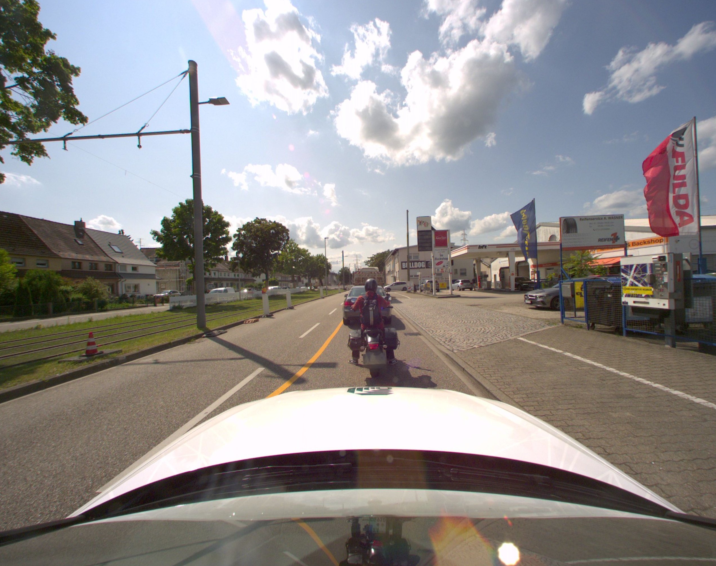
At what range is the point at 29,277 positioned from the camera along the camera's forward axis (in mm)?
22946

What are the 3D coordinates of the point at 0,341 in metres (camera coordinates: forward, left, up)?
(10.01, 12.53, -2.03)

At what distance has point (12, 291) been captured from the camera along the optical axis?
73.2 feet

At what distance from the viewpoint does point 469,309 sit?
43.0 feet

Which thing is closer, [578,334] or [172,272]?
[578,334]

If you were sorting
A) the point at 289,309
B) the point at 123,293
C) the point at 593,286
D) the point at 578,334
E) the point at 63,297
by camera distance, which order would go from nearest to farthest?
the point at 578,334 < the point at 593,286 < the point at 289,309 < the point at 63,297 < the point at 123,293

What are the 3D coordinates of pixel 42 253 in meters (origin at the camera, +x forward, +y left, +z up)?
(29.62, 32.90, 3.06)

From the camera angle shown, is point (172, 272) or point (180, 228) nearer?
point (180, 228)

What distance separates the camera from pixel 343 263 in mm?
70497

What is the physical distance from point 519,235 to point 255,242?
36.7m

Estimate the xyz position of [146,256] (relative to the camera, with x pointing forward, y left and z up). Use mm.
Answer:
(51236, 38603, 4850)

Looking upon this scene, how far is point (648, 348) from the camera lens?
16.1ft

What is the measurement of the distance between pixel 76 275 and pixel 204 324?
3399cm

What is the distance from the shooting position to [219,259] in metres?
27.9

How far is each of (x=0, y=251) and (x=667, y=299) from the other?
1509 inches

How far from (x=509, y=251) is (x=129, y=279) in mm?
49015

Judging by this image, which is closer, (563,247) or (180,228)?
(563,247)

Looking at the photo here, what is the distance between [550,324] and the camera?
7996 mm

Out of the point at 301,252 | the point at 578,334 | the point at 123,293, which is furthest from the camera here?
the point at 301,252

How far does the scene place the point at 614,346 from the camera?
5175 millimetres

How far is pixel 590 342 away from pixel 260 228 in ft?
128

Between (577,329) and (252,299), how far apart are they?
33.3 meters

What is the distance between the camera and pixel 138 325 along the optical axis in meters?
13.3
